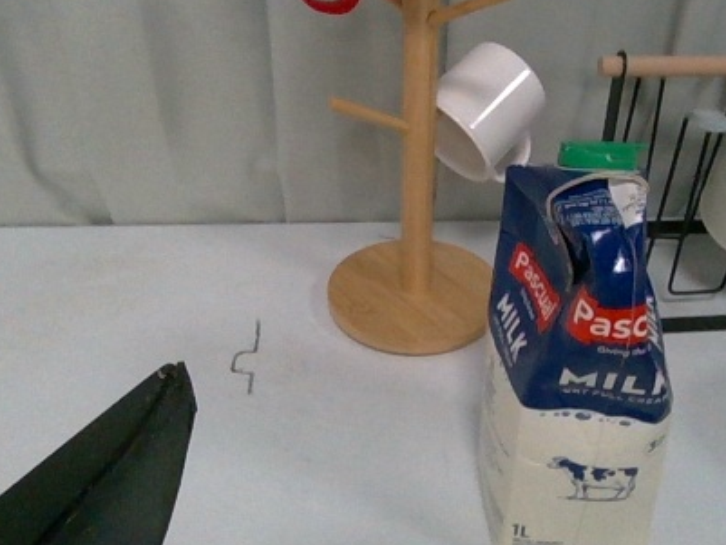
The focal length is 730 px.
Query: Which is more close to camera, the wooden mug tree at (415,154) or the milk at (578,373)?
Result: Checking the wooden mug tree at (415,154) against the milk at (578,373), the one with less depth is the milk.
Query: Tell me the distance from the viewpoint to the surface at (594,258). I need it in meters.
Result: The range from the camera to the surface at (594,258) is 0.242 m.
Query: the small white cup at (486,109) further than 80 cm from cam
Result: Nope
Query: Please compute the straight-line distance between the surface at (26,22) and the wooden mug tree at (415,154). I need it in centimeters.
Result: The distance separating the surface at (26,22) and the wooden mug tree at (415,154) is roughly 29.0 cm.
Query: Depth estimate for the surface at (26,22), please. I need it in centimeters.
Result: The surface at (26,22) appears at a camera distance of 50.3 cm.
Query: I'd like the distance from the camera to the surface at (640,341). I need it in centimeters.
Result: Relative to the camera, the surface at (640,341) sits at a depth of 25.1 cm.
